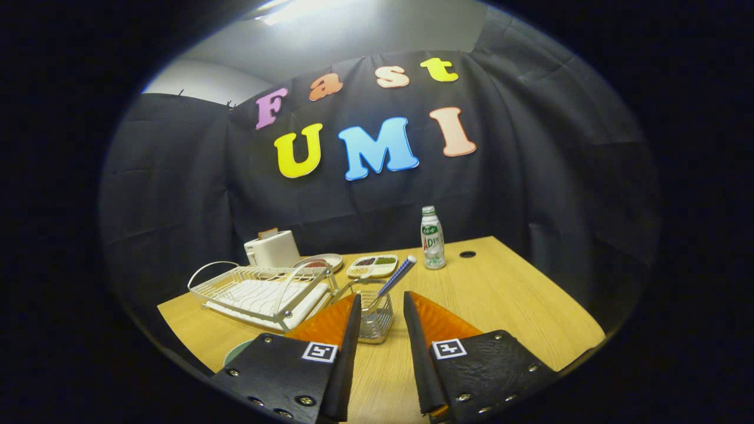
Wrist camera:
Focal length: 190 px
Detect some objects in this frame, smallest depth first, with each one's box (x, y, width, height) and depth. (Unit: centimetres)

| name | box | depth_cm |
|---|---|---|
| white plastic bottle | [421, 206, 25, 63] | 48.4 |
| divided white plate | [346, 254, 52, 25] | 56.0 |
| white toaster | [244, 230, 57, 38] | 65.2 |
| round plate | [291, 253, 52, 19] | 70.0 |
| colorful foam letter | [375, 66, 34, 22] | 74.4 |
| colorful foam letter | [429, 107, 48, 50] | 74.6 |
| colorful foam letter | [338, 117, 81, 64] | 79.2 |
| colorful foam letter | [309, 73, 34, 28] | 79.6 |
| colorful foam letter | [256, 88, 32, 42] | 85.2 |
| colorful foam letter | [273, 123, 50, 55] | 88.6 |

